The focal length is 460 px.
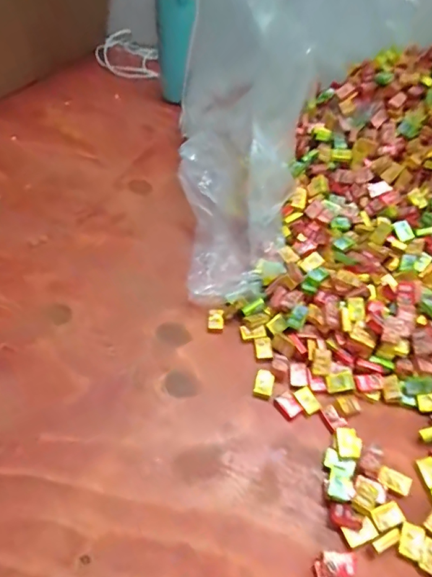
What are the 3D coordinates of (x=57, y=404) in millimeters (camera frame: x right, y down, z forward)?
(-148, 109, 430)

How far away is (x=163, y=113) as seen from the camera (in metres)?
0.762

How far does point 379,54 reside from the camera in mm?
654

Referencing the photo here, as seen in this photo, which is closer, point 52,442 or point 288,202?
point 52,442

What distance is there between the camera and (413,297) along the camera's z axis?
468 mm

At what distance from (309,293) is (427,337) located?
4.93 inches

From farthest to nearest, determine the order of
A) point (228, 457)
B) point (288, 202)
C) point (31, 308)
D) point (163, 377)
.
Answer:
point (288, 202)
point (31, 308)
point (163, 377)
point (228, 457)

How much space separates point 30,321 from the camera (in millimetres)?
493

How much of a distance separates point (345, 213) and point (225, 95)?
258mm

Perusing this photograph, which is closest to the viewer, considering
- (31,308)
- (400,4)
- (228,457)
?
(228,457)

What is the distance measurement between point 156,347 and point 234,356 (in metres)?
0.081

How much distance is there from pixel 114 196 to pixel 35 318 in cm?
21.9

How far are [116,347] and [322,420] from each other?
0.216m

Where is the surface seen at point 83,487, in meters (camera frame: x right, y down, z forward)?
(-0.112, 0.169, 0.386)

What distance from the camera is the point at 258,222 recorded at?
1.729ft

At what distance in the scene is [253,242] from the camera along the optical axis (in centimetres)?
53.2

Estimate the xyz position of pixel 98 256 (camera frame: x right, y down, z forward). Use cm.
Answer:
(-13.9, -3.7, 55.1)

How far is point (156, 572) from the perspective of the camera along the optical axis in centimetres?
34.7

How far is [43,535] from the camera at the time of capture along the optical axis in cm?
36.2

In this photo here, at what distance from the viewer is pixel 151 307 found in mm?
497

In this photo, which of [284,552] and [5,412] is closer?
[284,552]

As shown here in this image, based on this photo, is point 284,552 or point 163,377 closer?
point 284,552

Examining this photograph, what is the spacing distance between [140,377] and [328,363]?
186 mm
